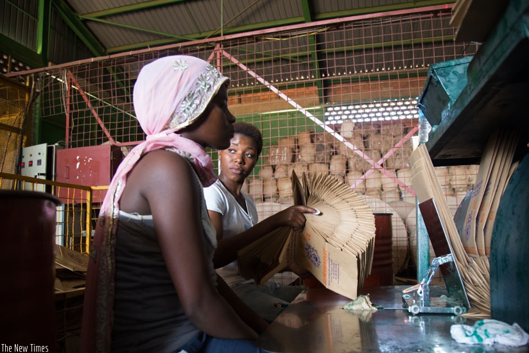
To pick up the woman in white t-shirt, how wide is it across, in feet? Digits only.
1.6
What's the depth to the woman in white t-shirt, in feet? Digits only.
8.0
